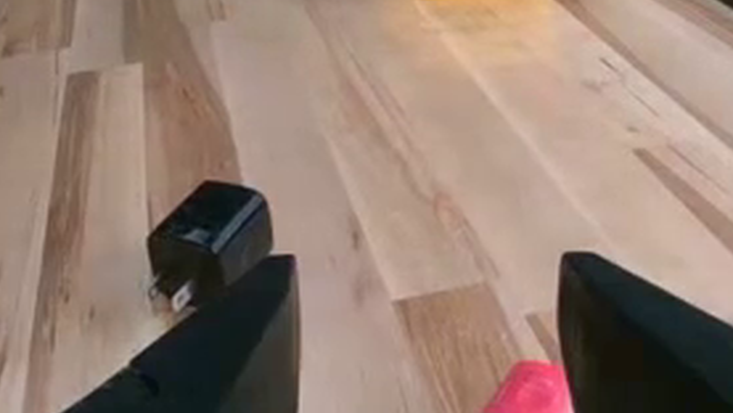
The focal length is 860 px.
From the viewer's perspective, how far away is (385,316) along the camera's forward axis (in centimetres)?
32.2

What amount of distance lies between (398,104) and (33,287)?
20.9cm

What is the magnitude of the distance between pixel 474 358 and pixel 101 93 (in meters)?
0.30

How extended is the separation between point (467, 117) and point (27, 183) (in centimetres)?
22.3

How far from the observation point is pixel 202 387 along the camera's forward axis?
7.1 cm

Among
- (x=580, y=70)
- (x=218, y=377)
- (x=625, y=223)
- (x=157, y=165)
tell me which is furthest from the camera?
(x=580, y=70)

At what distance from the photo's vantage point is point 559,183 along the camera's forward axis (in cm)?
38.7

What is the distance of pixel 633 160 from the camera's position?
15.73 inches

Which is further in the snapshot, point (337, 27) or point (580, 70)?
point (337, 27)

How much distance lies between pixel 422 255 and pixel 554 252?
2.09 inches

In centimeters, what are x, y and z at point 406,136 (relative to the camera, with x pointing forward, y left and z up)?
(43.2, -2.0, 3.6)

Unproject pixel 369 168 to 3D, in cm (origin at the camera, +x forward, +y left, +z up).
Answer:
(40.8, -0.1, 1.9)

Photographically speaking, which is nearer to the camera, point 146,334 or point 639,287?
point 639,287

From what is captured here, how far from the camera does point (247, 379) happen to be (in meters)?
0.07

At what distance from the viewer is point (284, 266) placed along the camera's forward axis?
102 mm

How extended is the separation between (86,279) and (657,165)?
0.26m

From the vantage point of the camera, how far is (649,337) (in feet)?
0.27

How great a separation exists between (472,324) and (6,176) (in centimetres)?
25.1

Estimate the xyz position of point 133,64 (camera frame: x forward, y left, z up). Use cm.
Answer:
(52.7, 14.5, 8.9)

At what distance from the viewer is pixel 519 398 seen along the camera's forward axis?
242mm

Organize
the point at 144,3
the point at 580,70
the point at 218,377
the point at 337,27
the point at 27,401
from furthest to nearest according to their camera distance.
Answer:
the point at 144,3 > the point at 337,27 > the point at 580,70 > the point at 27,401 > the point at 218,377

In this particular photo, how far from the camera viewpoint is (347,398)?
29.0 centimetres

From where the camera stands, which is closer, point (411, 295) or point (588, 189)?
point (411, 295)
